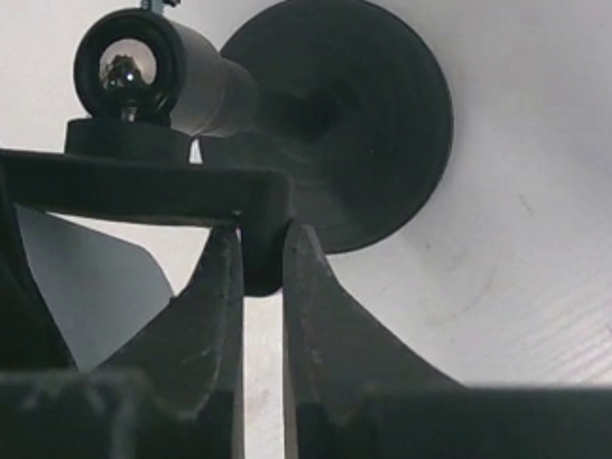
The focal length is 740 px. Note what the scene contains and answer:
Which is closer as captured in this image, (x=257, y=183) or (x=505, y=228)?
(x=257, y=183)

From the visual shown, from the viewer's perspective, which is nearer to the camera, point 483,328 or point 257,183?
point 257,183

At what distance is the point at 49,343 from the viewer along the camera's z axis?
0.115 metres

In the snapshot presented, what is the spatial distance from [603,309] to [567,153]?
0.063 metres

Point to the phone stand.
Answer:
[351,121]

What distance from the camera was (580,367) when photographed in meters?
0.302

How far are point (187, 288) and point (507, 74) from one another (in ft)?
0.742

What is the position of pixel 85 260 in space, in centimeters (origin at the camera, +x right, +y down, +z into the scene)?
(-4.8, 0.7, 15.8)

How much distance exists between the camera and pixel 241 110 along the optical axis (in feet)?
0.748

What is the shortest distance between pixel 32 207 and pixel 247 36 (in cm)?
19.9

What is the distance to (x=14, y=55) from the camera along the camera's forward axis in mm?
364

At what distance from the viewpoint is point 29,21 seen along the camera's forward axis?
1.182 ft

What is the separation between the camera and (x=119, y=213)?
14.1 cm

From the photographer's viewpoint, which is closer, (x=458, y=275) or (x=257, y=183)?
(x=257, y=183)

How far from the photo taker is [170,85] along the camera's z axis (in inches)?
6.28

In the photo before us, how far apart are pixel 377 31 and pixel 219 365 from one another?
24.5 centimetres

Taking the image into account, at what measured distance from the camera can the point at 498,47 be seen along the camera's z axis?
300 millimetres

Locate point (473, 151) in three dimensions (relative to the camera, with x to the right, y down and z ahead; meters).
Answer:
(0.069, -0.033, 0.306)
